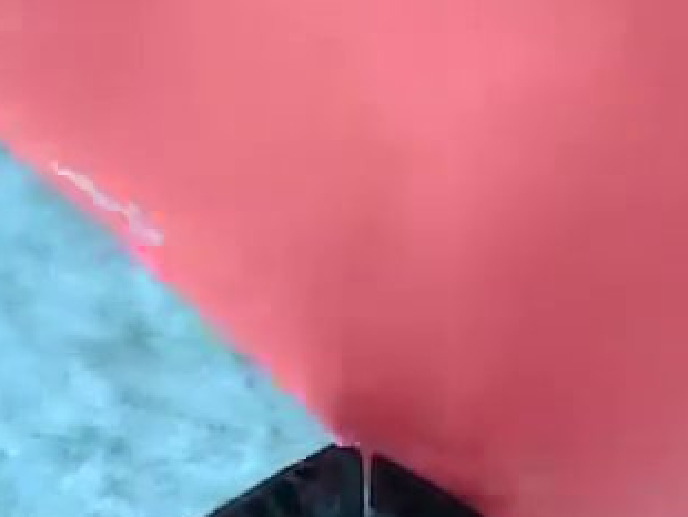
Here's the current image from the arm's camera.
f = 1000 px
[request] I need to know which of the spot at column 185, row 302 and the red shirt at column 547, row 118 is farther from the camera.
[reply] The spot at column 185, row 302.
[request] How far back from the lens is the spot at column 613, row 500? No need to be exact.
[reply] About 0.15 metres.
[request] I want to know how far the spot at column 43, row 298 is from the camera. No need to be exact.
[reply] About 0.15 metres.
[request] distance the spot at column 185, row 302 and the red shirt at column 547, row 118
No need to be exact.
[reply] About 0.06 metres.
